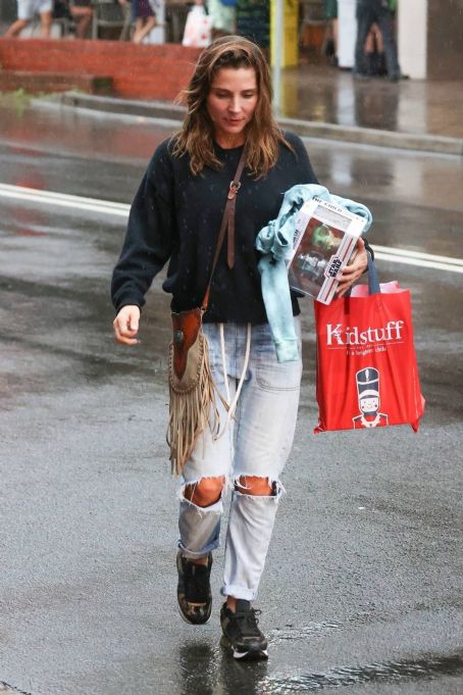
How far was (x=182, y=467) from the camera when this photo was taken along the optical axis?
4.75 metres

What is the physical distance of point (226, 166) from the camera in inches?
185

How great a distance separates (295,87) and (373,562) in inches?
692

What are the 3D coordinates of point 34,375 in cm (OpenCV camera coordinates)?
(-104, 15, 821)

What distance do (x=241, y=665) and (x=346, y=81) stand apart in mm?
19294

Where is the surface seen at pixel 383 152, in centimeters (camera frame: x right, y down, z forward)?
(176, -225, 1794)

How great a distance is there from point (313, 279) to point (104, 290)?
5717 millimetres

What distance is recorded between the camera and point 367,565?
219 inches

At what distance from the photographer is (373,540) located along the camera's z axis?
5.82 metres

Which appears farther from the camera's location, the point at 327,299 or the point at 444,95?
the point at 444,95

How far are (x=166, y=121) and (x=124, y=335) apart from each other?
52.2 feet

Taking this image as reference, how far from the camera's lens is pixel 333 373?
16.0 feet

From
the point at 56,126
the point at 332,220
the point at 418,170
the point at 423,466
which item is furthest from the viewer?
the point at 56,126

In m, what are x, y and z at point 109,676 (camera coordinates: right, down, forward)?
(-0.36, 0.97, 4.61)

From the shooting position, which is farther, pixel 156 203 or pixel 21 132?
pixel 21 132

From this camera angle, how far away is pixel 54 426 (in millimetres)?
7324

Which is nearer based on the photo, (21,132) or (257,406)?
(257,406)

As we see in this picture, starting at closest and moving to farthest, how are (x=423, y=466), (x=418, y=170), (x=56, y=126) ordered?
(x=423, y=466) → (x=418, y=170) → (x=56, y=126)

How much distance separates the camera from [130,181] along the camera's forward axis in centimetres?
1504

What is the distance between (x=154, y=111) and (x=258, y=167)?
642 inches

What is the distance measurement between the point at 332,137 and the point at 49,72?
19.4 ft

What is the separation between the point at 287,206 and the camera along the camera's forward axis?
463cm

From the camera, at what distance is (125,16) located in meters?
25.2
